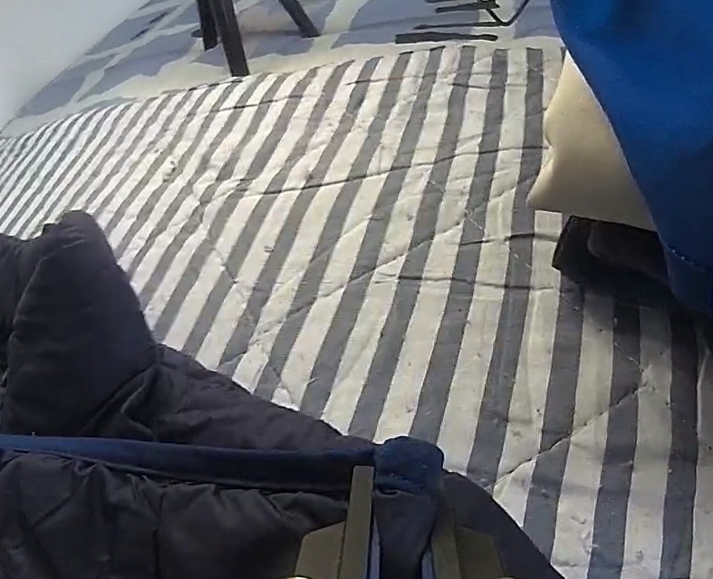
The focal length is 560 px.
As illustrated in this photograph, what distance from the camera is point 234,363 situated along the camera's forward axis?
21.1 centimetres

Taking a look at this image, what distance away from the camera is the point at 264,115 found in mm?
333

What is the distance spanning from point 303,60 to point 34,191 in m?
0.23

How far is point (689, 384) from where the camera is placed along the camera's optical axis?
14.9 centimetres

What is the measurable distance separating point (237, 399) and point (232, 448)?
1.9cm

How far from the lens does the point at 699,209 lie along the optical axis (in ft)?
0.39

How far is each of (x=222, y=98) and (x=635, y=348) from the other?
317 millimetres

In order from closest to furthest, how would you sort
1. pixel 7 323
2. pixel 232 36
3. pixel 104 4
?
pixel 7 323 < pixel 232 36 < pixel 104 4

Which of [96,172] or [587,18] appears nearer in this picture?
[587,18]

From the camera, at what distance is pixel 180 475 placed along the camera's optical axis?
0.16 metres

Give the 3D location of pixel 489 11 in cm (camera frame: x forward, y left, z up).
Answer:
(38.7, -10.0, 22.0)

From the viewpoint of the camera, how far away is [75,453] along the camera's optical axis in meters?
0.17

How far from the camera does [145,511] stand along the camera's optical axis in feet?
0.49

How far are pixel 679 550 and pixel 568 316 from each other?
3.48 inches

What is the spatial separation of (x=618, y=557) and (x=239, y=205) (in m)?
0.23

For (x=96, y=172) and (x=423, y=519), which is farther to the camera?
(x=96, y=172)

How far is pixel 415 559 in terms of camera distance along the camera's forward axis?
8.7cm

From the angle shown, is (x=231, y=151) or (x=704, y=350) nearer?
(x=704, y=350)

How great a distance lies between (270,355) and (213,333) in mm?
32

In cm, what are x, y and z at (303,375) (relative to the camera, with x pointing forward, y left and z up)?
(19.8, 1.9, -3.1)

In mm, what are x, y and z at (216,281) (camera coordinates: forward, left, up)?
(244, 63, 4)

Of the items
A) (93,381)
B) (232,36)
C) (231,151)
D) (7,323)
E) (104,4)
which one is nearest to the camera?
(93,381)

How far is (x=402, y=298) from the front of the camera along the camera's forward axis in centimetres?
20.7
